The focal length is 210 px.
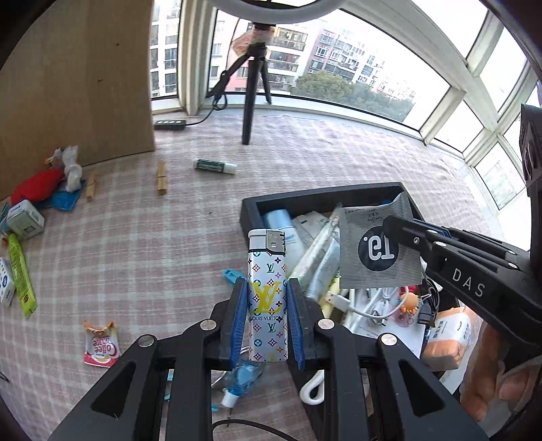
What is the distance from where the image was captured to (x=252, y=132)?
380 millimetres

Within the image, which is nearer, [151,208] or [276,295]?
[276,295]

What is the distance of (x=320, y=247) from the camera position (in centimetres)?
24.2

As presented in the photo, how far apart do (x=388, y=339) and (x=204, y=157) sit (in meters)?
0.344

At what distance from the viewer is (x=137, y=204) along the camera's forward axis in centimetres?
25.7

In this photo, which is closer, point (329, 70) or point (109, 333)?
point (109, 333)

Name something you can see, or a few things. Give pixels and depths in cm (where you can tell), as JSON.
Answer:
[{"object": "white patterned lighter", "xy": [268, 271], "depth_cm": 11.9}, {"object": "wooden board", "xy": [79, 84]}, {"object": "coffee sachet", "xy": [102, 344]}, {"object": "black container", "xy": [249, 214], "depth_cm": 23.3}, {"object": "glue stick", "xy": [215, 166], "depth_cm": 30.2}, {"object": "green tube", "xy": [20, 271]}]

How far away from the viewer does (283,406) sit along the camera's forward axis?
176 mm

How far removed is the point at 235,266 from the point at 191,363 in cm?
19.6

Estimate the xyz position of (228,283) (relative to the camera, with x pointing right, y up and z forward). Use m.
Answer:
(-0.047, -0.063, 0.237)

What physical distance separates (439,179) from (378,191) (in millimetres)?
458

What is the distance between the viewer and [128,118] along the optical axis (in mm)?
244

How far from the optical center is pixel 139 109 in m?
0.241

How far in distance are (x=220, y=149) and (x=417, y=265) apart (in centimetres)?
33.7

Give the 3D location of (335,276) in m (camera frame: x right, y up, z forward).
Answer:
(0.081, -0.056, 0.238)

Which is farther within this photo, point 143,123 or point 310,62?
point 310,62

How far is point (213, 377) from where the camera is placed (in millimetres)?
180

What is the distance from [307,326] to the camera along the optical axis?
0.076 m
